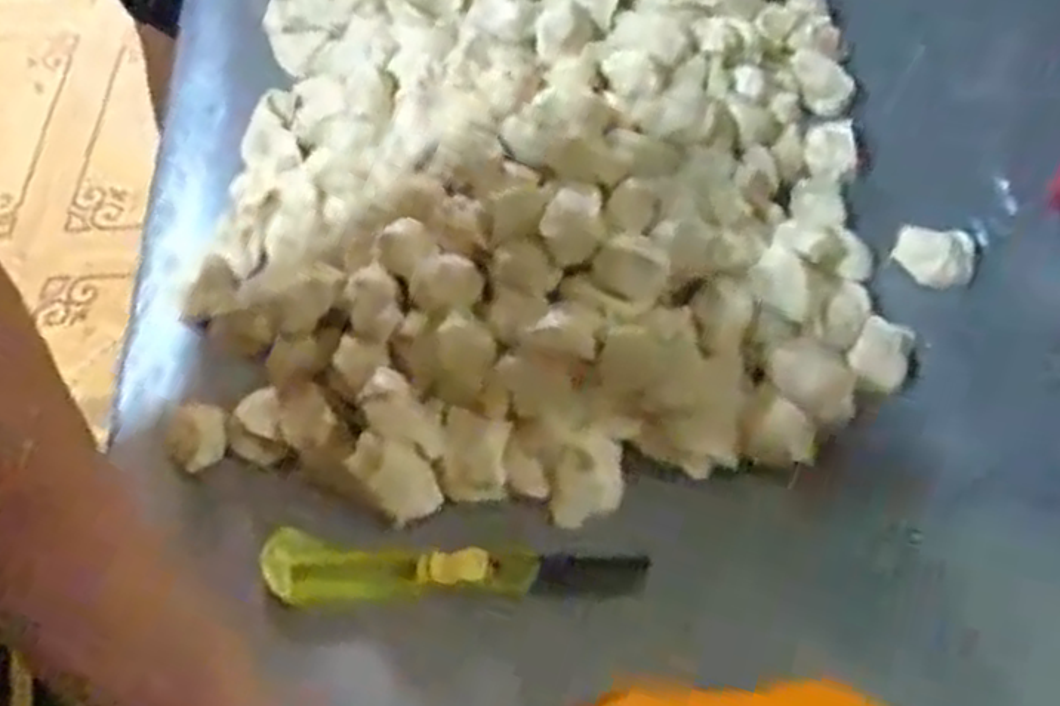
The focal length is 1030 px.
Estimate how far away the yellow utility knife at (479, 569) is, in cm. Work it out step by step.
Edge pixels: (258, 567), (650, 567)
Actual span across the line of sight: about 19.0 cm
Span in the image = 650 - 258 = 392 px
Distance = focal length * actual span / span in the image = 1030 * 19.0 / 392 = 49.9 cm
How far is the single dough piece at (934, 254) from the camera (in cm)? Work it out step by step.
Edge pixels: (889, 257), (979, 257)
Actual span across the line of sight: about 5.2 cm
Span in the image = 979 - 889 = 90 px
Distance = focal length * actual span / span in the image = 1030 * 5.2 / 90 = 59.5 cm
